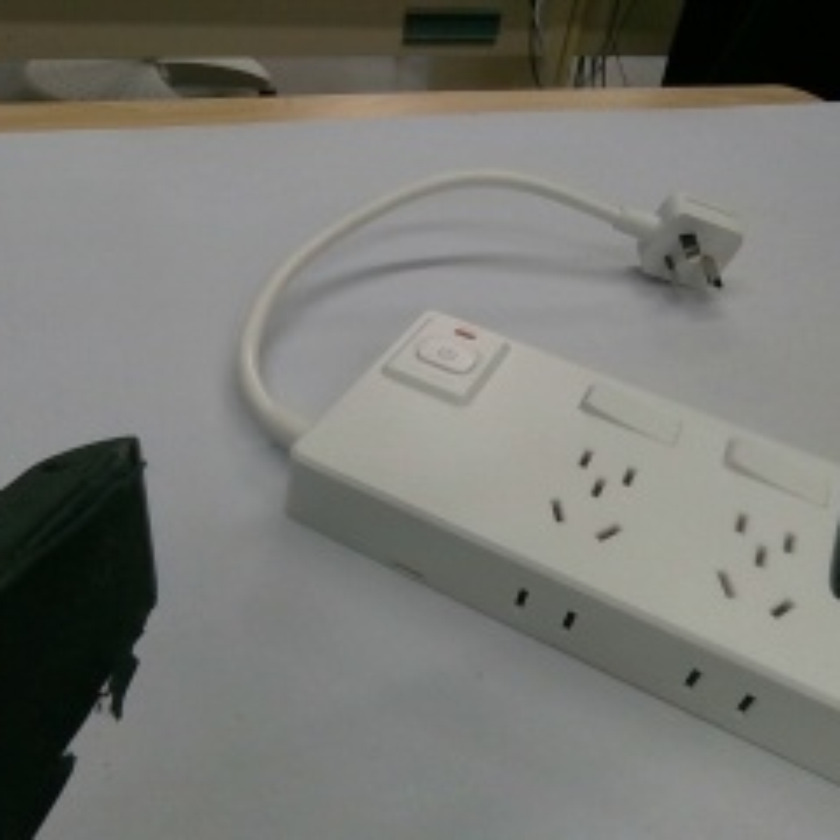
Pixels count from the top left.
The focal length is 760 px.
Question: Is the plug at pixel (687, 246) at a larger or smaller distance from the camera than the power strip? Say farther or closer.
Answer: farther

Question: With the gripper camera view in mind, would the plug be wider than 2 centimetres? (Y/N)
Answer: Y

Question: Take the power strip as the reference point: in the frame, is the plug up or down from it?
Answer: up

